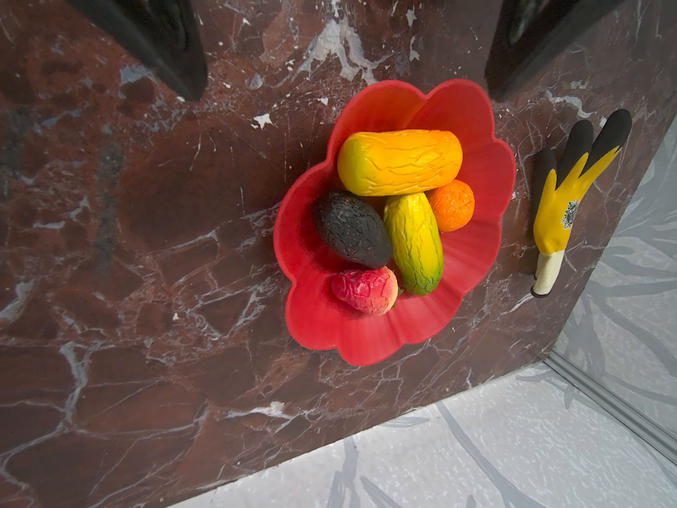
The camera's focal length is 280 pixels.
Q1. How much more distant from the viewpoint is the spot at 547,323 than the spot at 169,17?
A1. Approximately 0.51 m

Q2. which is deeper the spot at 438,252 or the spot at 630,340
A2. The spot at 630,340

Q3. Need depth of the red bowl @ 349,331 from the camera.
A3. Approximately 0.29 m

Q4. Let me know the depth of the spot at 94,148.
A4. Approximately 0.18 m

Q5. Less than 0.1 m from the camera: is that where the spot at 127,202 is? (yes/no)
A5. No

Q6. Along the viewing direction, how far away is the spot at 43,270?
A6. Approximately 0.20 m

